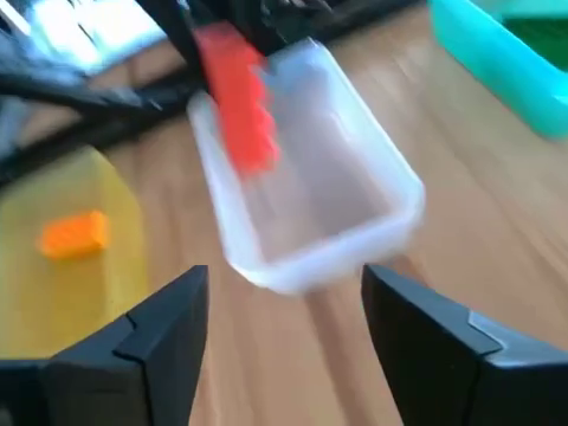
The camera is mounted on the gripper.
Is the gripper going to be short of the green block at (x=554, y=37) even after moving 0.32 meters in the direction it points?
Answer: no
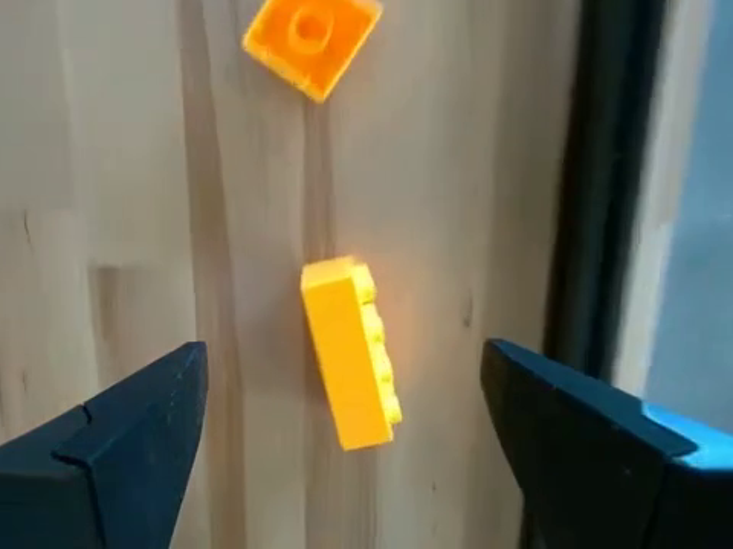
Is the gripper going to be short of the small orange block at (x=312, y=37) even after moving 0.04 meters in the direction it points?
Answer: yes
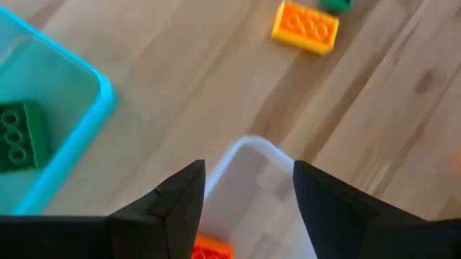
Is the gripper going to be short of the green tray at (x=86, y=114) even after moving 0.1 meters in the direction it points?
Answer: yes
